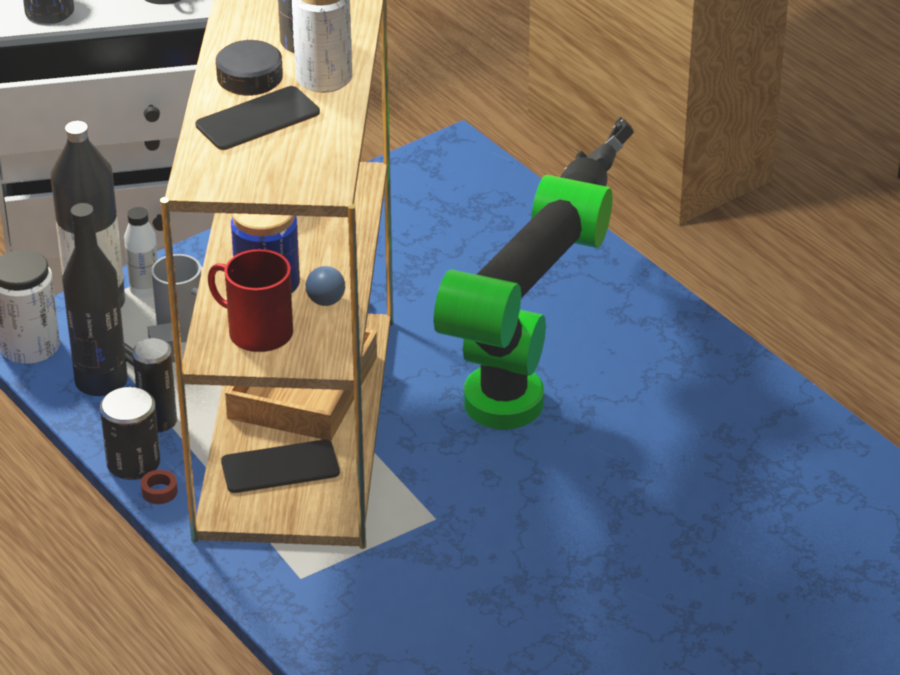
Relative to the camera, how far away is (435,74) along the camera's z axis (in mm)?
5723

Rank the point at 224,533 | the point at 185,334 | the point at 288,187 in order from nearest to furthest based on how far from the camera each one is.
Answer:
the point at 288,187 < the point at 224,533 < the point at 185,334

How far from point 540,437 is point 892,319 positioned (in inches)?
62.21

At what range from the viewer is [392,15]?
19.385 feet

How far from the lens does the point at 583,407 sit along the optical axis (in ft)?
12.198

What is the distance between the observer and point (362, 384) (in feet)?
12.244

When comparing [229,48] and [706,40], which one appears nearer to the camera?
[229,48]

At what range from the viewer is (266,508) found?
3.534 meters

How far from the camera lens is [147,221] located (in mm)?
3847

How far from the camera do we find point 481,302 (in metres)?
3.426

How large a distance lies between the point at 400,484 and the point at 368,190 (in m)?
0.407

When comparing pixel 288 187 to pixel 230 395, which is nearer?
pixel 288 187

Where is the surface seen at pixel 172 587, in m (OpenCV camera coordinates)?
(-0.474, 0.427, 4.504)

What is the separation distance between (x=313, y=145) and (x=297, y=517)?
552 mm

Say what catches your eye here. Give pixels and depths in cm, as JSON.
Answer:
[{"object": "phone", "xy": [280, 466], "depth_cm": 358.6}, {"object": "ball", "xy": [325, 286], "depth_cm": 339.8}]

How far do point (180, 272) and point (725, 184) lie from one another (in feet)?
5.810

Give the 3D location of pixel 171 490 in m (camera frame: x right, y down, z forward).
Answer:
(-0.376, 0.206, 3.560)

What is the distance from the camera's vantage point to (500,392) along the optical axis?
12.026ft
